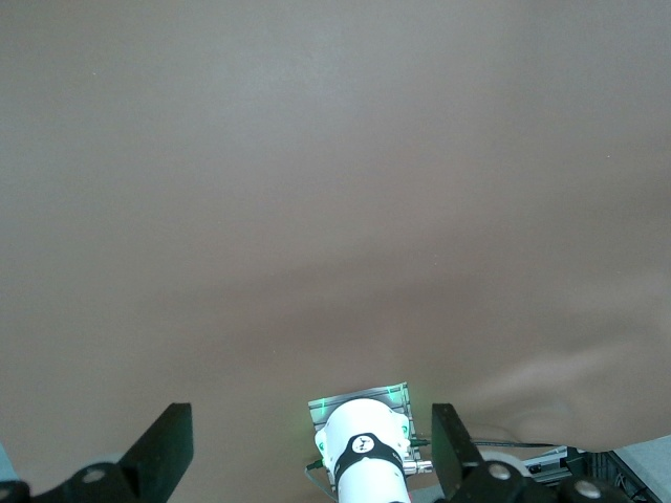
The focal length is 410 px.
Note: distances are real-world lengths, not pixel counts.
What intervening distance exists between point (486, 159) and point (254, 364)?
55.5 cm

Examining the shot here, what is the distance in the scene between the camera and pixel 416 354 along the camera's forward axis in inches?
30.79

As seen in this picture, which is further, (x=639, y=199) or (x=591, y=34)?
(x=639, y=199)

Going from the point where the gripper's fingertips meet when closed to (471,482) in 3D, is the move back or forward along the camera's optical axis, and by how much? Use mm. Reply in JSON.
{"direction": "back", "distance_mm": 63}

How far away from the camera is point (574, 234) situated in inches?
28.91

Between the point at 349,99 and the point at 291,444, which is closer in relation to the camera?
the point at 349,99

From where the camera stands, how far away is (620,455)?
3.883 feet

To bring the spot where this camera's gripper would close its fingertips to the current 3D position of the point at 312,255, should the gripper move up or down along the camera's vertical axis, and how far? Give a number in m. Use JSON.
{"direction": "up", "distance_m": 0.064}

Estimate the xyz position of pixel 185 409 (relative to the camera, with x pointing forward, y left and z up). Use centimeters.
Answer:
(14.9, 5.7, -5.6)

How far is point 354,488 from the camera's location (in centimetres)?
61.3

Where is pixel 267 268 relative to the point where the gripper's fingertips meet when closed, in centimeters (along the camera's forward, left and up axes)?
(54.9, 11.4, 4.0)

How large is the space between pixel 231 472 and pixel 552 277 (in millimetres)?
743

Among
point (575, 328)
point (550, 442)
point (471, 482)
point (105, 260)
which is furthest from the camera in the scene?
point (550, 442)

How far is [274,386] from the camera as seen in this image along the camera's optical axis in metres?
0.779

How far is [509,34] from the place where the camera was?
2.077ft

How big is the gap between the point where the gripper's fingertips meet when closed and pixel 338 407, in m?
0.682

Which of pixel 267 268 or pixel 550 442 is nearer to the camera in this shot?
pixel 267 268

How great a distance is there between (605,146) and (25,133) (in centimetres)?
94.8

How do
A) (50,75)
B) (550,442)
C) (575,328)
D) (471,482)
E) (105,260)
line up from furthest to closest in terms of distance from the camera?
(550,442) > (575,328) > (105,260) > (50,75) > (471,482)

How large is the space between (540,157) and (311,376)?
1.872 ft

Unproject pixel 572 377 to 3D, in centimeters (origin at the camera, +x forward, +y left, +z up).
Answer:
(82.0, -47.7, -24.8)

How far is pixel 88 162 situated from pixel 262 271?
12.88 inches

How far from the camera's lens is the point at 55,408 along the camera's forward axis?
2.493 ft

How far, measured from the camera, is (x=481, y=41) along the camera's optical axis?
2.079 ft

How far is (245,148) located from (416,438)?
2.124ft

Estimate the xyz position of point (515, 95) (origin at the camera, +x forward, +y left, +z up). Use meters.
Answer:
(0.660, -0.289, 0.262)

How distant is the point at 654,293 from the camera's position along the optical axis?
780mm
